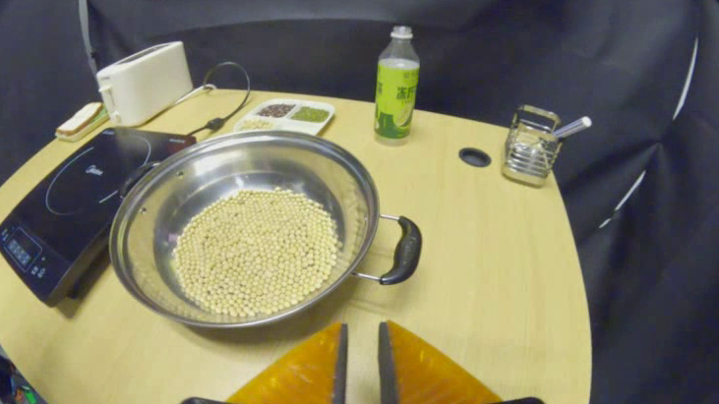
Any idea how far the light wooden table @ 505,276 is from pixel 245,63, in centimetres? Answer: 80.9 centimetres
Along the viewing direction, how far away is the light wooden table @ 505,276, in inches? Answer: 12.7 inches
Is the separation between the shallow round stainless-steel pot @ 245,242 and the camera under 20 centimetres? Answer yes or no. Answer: No
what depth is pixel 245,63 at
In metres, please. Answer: 0.727 metres
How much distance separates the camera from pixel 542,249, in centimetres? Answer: 35.3 centimetres
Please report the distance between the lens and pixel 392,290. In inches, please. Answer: 12.2 inches
